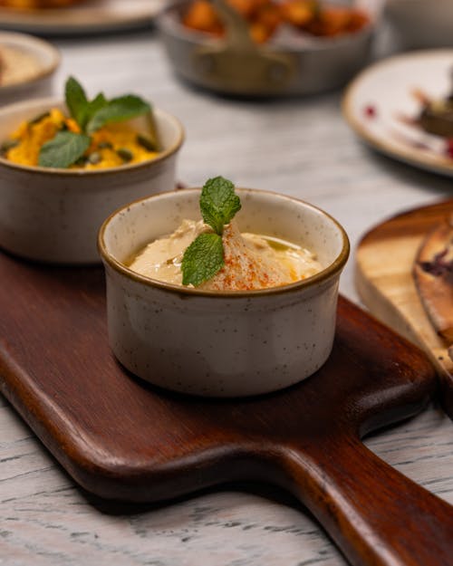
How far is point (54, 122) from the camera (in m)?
0.928
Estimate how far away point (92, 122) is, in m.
0.933
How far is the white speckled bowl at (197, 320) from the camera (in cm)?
81.7
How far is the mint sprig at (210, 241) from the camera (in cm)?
82.3
